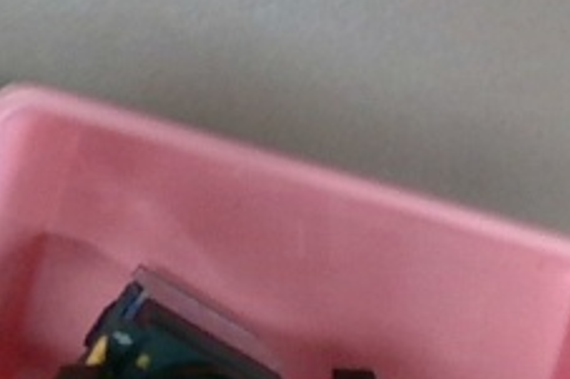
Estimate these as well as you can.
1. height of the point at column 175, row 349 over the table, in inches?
2.1 inches.
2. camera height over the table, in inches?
8.9 inches.
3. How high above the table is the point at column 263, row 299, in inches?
0.0 inches.
